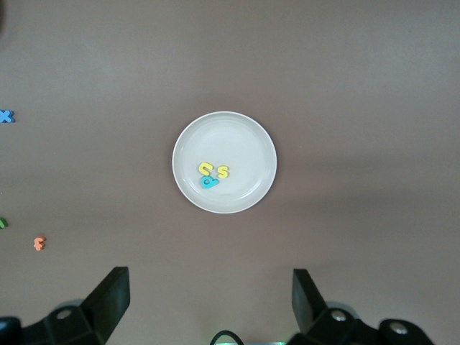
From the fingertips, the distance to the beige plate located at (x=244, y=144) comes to 390 mm.
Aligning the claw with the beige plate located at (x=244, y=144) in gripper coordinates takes 39 mm to the right and 73 mm up.
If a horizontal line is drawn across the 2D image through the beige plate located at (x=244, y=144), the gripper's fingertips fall below it.
